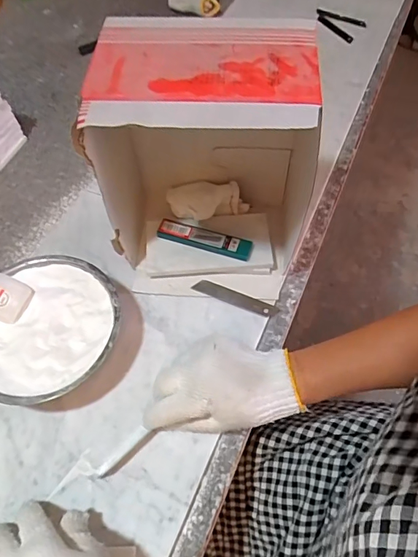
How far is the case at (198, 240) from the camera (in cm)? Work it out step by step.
Opposite edges: (159, 226), (251, 252)
Physical size: about 11.5 cm
Size in pixels = sqrt((251 - 159)^2 + (252 - 226)^2) = 96 px
Focal length: about 440 px
Depth = focal length * physical size / size in pixels = 440 * 11.5 / 96 = 52.7 cm
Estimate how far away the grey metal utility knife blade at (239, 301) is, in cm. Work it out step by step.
Opposite edges: (195, 283), (275, 313)
Physical size: about 10.0 cm
Size in pixels = sqrt((275 - 195)^2 + (313 - 283)^2) = 85 px
Depth = focal length * physical size / size in pixels = 440 * 10.0 / 85 = 51.8 cm
